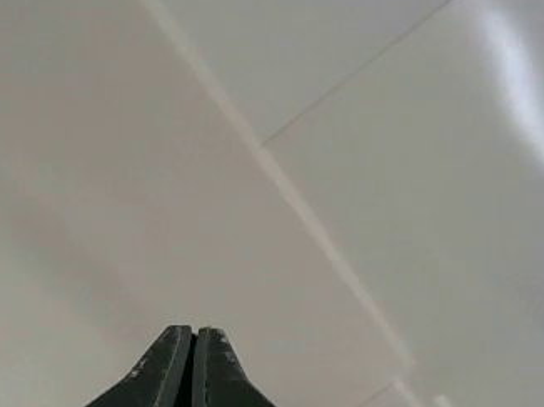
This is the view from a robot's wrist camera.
<question>The surface at (384, 266) is how far from the camera? I need it in cm.</question>
<answer>Looks like 101.5 centimeters.</answer>
<question>What's the range from the camera to the surface at (182, 366)? I need it in cm.</question>
<answer>It's about 11.1 centimeters away.</answer>
<question>Quick check: how far is the surface at (55, 117) from the surface at (513, 361)? I need it in cm.</question>
<answer>I get 95.5 centimeters.</answer>
